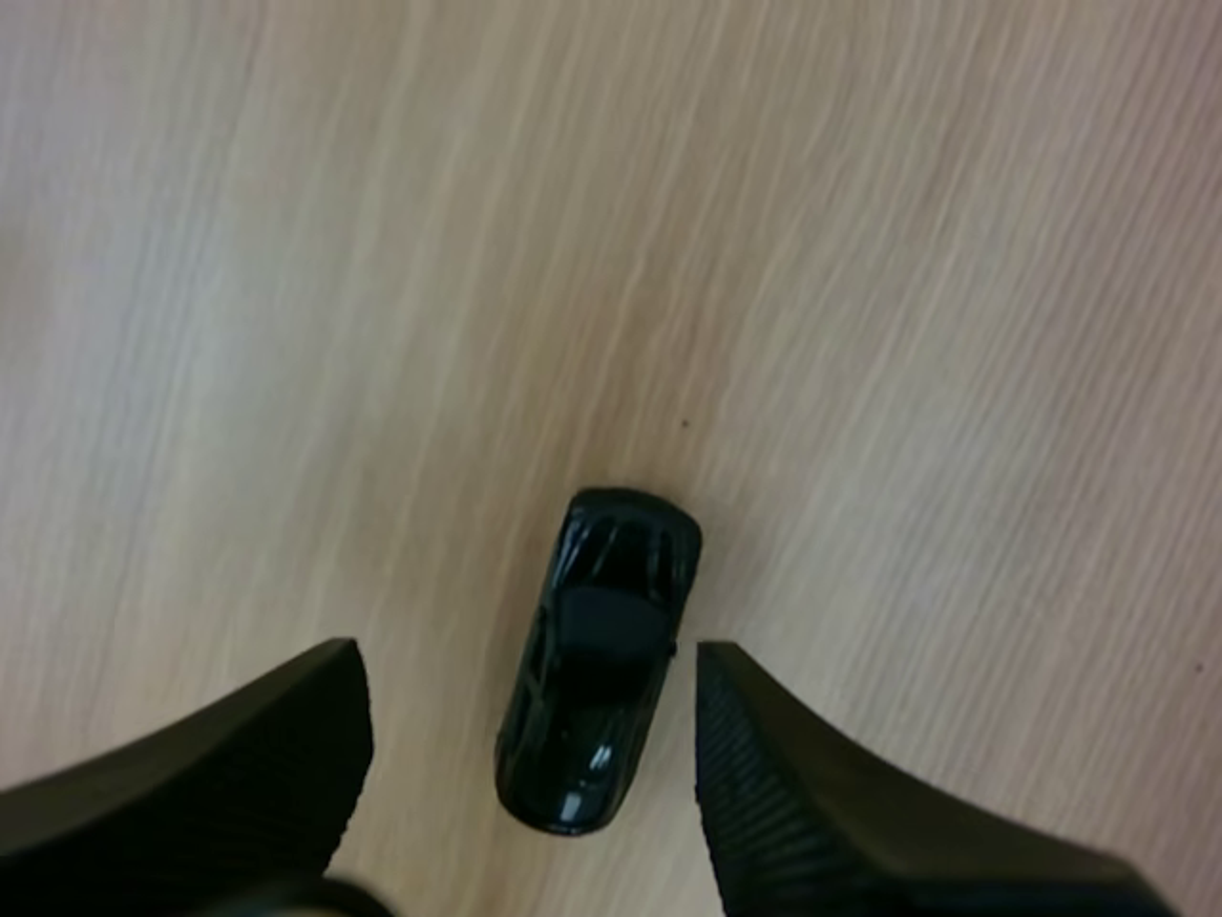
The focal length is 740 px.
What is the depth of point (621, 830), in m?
0.165
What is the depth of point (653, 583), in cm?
13.8
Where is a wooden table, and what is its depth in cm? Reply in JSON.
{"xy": [915, 285], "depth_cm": 14.4}
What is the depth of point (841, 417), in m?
0.149
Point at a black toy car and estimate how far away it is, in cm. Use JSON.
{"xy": [596, 658], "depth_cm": 13.6}
